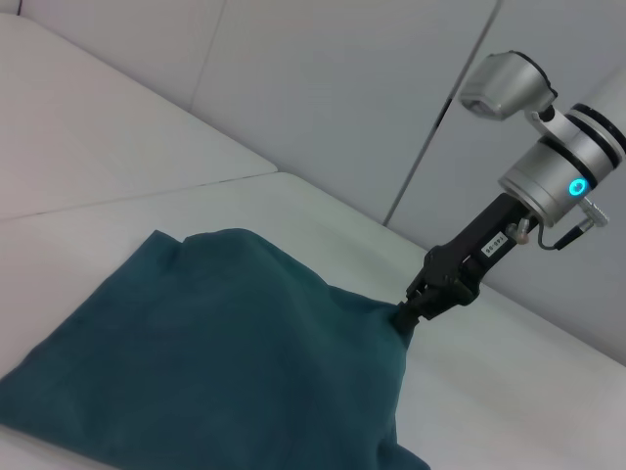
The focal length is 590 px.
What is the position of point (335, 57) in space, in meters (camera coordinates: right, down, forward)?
(0.041, -0.260, 0.859)

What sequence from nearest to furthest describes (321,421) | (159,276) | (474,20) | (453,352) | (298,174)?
(321,421) → (159,276) → (453,352) → (474,20) → (298,174)

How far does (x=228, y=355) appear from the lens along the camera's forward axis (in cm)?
43.5

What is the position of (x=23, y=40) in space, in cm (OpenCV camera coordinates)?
(-45.1, -31.6, 96.1)

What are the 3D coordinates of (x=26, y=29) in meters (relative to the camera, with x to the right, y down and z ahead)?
(-0.475, -0.355, 1.023)

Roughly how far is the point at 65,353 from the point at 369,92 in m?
0.60

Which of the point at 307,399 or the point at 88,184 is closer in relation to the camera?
the point at 307,399

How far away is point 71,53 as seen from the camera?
3.307 feet

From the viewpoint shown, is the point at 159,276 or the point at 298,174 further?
the point at 298,174

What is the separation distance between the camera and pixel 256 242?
0.60 meters

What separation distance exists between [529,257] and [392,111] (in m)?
0.27

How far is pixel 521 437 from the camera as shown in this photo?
0.51 metres

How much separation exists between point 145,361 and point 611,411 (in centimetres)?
49.1

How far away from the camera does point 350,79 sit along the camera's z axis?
0.85 metres

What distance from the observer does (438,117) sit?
81.1cm

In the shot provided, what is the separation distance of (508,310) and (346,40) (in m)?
0.43

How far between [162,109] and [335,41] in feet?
0.96

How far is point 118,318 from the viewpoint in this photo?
1.391 ft

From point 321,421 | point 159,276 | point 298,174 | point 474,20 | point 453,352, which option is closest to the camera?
point 321,421

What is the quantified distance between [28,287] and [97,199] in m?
0.18

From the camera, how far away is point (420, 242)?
851mm

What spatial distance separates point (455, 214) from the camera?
82.4 cm

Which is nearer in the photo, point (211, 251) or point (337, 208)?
point (211, 251)
